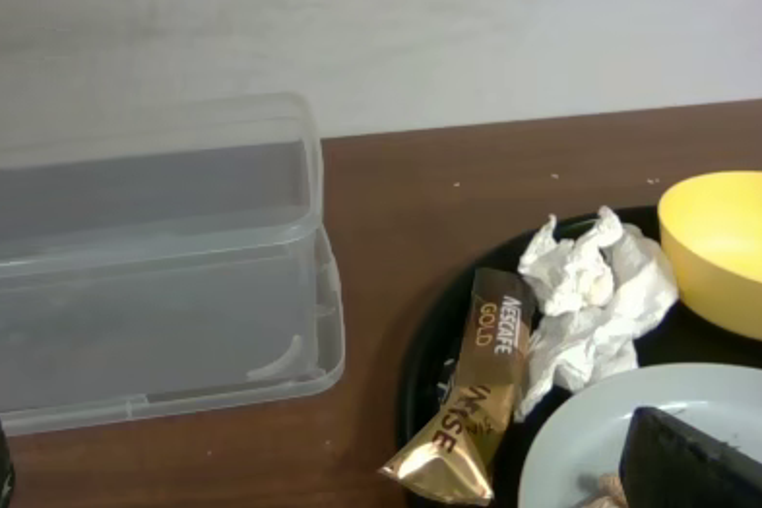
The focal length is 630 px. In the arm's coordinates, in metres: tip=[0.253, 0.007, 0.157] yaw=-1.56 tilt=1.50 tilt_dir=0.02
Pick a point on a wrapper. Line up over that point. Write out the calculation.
Wrapper: pixel (472, 406)
Spot straight below the gripper: below the picture
Error right in the picture ≈ 0.054 m
Error up in the picture ≈ 0.133 m
Picture right, in the arm's axes = (cos(yaw), sin(yaw)) = (cos(-1.56), sin(-1.56)) = (0.011, -1.000)
Picture up, in the arm's axes = (-sin(yaw), cos(yaw)) = (1.000, 0.011)
Move = error right * picture right + error up * picture up = 0.054 * (0.011, -1.000) + 0.133 * (1.000, 0.011) = (0.134, -0.053) m
New position = tip + move = (0.253, 0.007) + (0.134, -0.053) = (0.387, -0.046) m
Distance to move = sqrt(0.134^2 + (-0.053)^2) = 0.144 m
Lined up before the move (within 0.02 m)? 0.144 >= 0.02, so no
